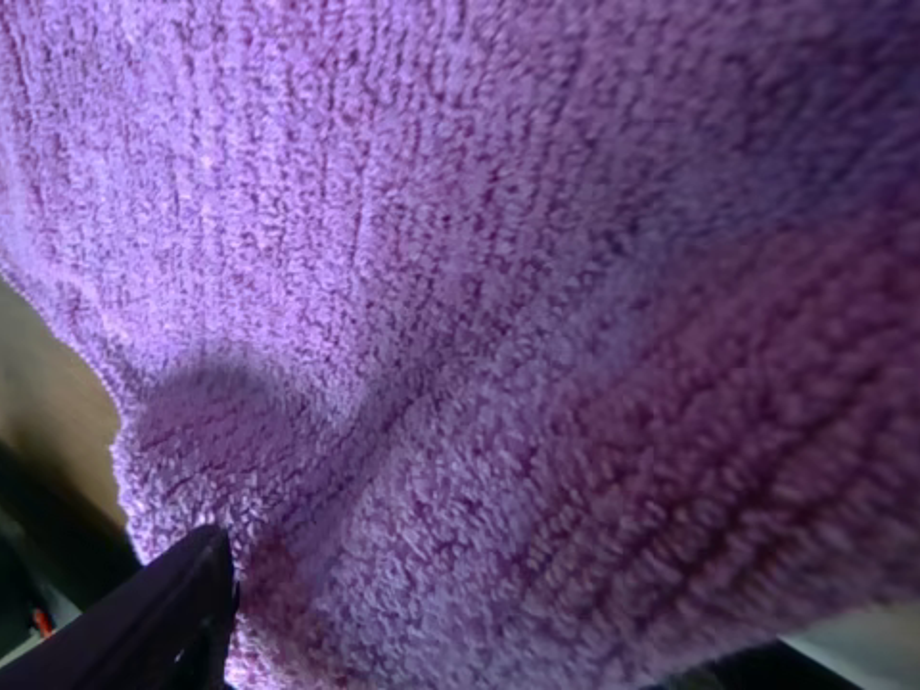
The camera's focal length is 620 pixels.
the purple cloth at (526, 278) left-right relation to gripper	Right
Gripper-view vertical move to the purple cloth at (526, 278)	Up
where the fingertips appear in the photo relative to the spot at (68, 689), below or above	Above
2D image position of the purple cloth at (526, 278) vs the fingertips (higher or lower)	Higher
